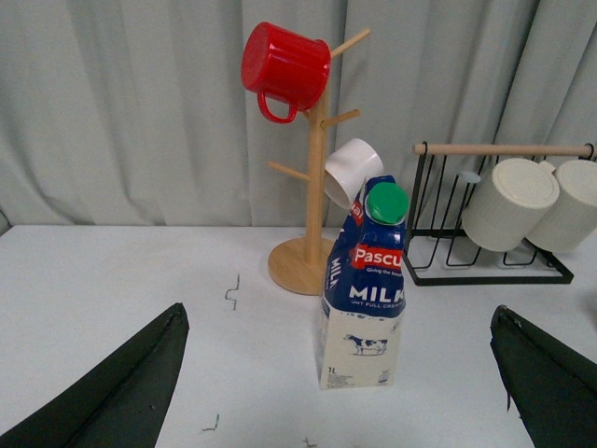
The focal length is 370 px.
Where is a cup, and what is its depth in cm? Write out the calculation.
Position in the image: (284, 67)
Endpoints: (242, 62), (322, 89)
Span in the image = √((322 - 242)² + (89 - 62)²) = 84 px
Actual span ≈ 8.7 cm
Depth = focal length · actual span / span in the image = 370 · 8.7 / 84 = 38.3 cm
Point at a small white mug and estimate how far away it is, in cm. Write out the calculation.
Position in the image: (513, 198)
Endpoints: (475, 242), (544, 161)
Span in the image = √((544 - 475)² + (242 - 161)²) = 106 px
Actual span ≈ 12.7 cm
Depth = focal length · actual span / span in the image = 370 · 12.7 / 106 = 44.3 cm
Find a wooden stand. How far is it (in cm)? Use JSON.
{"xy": [297, 261], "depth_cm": 53.0}
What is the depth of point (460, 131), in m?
0.53
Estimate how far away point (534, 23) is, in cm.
45.4
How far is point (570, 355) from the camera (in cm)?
7.9
